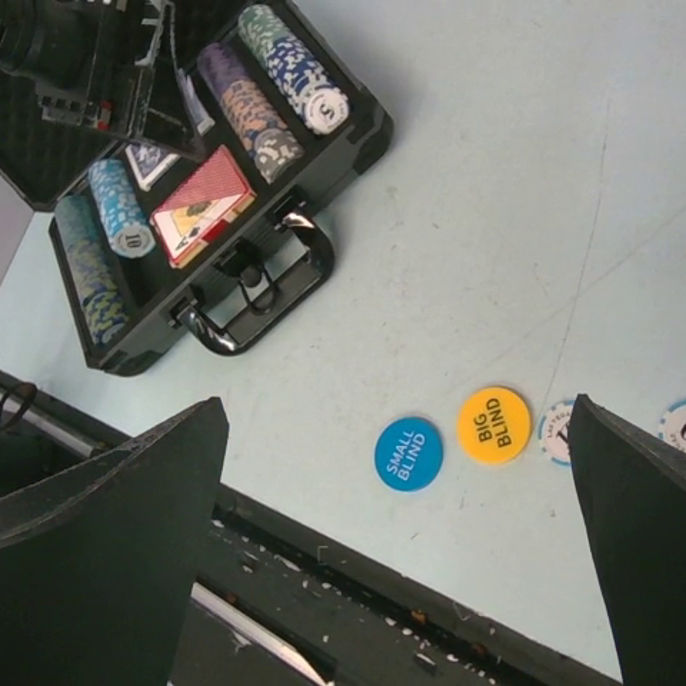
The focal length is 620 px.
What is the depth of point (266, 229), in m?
0.500
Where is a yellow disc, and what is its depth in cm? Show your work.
Position in the image: (493, 423)
Opposite edges: (495, 386), (495, 465)
Apparent size = 465 - 386 = 79 px
Physical size: about 5.1 cm
Depth = focal length * physical size / apparent size = 620 * 5.1 / 79 = 40.0 cm
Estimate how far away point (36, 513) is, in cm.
8.0
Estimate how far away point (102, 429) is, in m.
0.580
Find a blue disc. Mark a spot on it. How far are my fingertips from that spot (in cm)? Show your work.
Where the fingertips would meet: at (394, 413), depth: about 14.9 cm
Blue disc: at (408, 452), depth: about 42.2 cm
Forward = object depth - fingertip depth = 42.2 - 14.9 = 27.3 cm
Right of the fingertips: about 0.6 cm
Down from the fingertips: about 5.8 cm
Straight-line distance = sqrt(forward^2 + right^2 + down^2) = sqrt(27.3^2 + 0.6^2 + 5.8^2) = 27.9 cm
